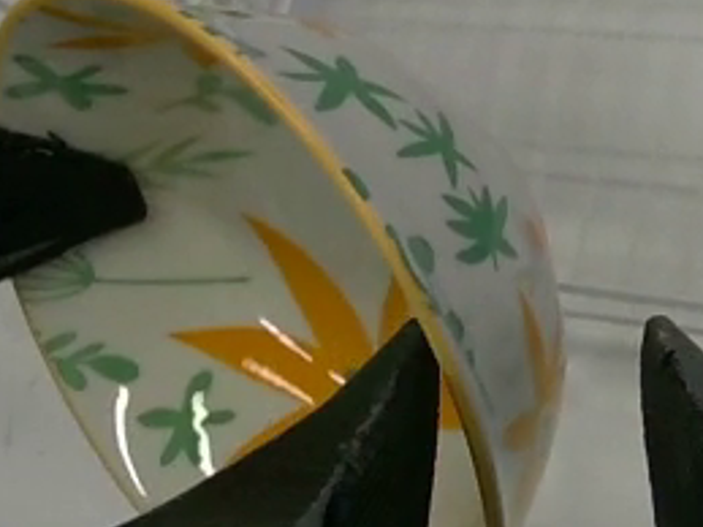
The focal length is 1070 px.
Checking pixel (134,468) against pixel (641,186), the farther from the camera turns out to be pixel (641,186).
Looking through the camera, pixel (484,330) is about 143 millimetres away.
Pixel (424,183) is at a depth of 147 millimetres.
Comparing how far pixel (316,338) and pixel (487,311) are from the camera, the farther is pixel (316,338).
